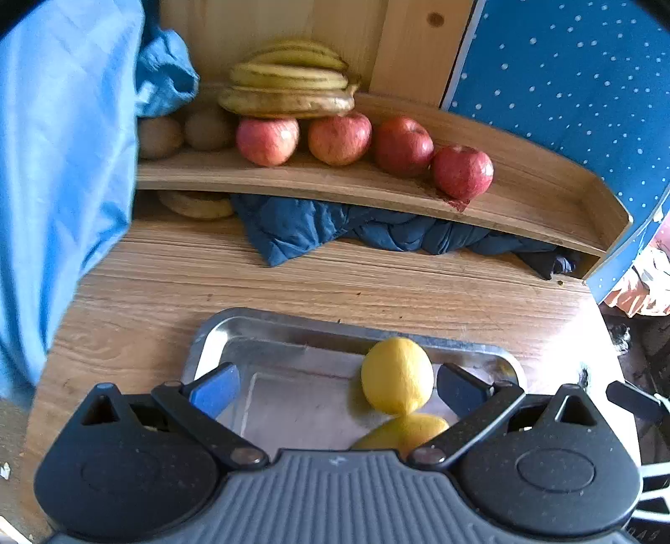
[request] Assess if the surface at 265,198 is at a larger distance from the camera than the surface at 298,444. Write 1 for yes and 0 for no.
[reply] 1
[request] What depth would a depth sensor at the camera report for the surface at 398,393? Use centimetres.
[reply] 19.8
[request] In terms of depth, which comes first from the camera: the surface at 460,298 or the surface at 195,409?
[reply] surface at 195,409
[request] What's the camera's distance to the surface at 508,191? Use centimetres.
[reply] 34.8
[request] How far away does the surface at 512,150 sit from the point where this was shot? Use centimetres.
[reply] 33.2
